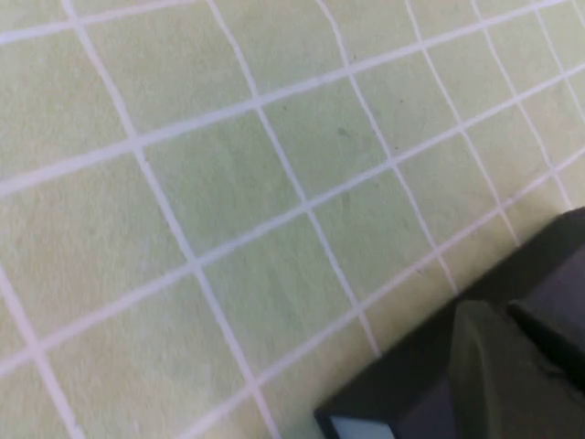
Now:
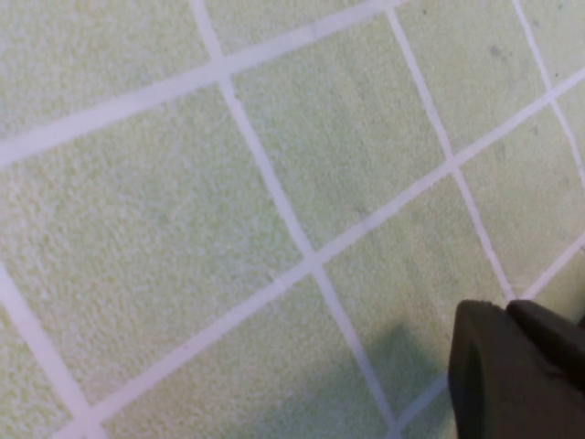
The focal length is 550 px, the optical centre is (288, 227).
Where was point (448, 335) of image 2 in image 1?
[300, 323]
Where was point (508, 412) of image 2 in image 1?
on the gripper
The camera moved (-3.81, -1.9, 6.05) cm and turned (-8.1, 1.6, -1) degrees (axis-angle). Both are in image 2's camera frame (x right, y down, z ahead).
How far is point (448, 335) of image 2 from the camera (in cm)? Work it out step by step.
Same point in image 1: (300, 323)
Lens distortion: small
Corrected for the turn = (300, 323) rotated by (8.1, -1.6, 1) degrees = (284, 244)
Parallax in x = 284 - 448 = -164 px
Pixels from centre = 284 - 288 = -4 px
Depth = (focal length * move right - pixels from centre * move ahead) / parallax = (550 * (-3.81) - (-4) * 6.05) / (-164) = (-2095.5 - (-24.2)) / (-164) = -2071.3 / (-164) = 12.6 cm
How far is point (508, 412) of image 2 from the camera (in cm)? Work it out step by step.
Same point in image 1: it moves with the camera, so can't triangulate
Depth ≈ 7.3 cm
